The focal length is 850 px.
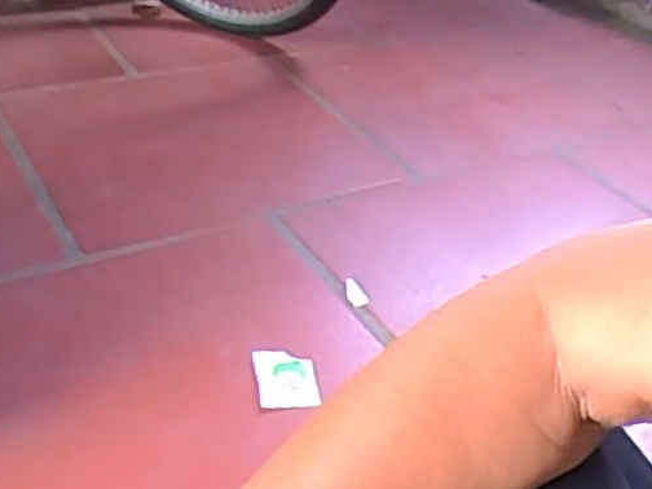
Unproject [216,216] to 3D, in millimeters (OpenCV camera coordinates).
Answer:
(-144, -37, 1129)

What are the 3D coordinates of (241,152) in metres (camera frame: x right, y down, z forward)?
(-0.123, -0.135, 1.246)

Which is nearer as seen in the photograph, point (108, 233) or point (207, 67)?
point (108, 233)

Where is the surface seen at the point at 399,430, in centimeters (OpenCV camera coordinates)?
(2.4, 6.1, 28.1)

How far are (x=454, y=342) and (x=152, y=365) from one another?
62.5 centimetres

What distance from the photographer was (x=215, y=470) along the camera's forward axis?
30.43 inches

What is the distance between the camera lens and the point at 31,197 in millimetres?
1096

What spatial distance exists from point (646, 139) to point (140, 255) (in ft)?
3.18

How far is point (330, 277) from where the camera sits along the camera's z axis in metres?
1.04

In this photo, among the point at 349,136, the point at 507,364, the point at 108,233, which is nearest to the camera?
the point at 507,364

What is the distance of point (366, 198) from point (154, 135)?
33.9 cm

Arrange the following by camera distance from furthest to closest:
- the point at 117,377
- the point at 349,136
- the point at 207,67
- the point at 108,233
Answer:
the point at 207,67 → the point at 349,136 → the point at 108,233 → the point at 117,377

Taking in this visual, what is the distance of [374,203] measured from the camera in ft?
3.93

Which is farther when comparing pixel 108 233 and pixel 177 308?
pixel 108 233

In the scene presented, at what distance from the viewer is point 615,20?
201.0 centimetres

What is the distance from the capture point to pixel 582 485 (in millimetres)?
323

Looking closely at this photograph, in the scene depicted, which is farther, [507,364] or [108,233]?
[108,233]

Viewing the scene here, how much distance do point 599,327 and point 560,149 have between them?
1225 mm

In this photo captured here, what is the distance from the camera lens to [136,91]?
4.591 feet

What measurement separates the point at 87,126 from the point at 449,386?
107.7 cm

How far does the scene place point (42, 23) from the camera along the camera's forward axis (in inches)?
60.98

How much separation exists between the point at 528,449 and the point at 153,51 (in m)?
1.33

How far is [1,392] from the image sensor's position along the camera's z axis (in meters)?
0.84
